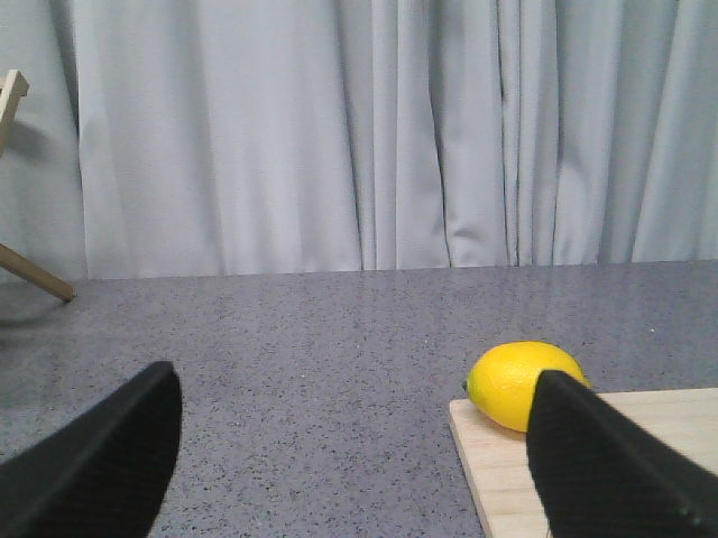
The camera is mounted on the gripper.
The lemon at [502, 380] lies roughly 0.310 m from the fingertips.
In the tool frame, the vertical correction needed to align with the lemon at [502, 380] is 0.159 m down.
